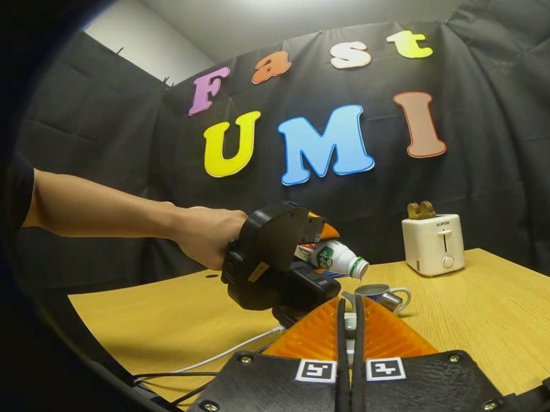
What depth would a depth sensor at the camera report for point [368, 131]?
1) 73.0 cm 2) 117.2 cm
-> 1
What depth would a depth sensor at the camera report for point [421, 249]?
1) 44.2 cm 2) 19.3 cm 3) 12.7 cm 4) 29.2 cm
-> 1
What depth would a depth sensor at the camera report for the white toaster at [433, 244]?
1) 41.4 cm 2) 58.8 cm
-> 1
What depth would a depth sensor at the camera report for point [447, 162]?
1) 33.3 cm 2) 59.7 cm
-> 2
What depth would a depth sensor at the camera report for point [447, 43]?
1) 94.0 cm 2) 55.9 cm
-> 2
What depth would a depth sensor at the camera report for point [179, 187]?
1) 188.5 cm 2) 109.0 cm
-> 2
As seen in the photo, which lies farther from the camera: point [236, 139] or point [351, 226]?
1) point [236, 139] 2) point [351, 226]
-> 1
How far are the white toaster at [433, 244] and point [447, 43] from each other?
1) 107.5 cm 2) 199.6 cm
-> 1
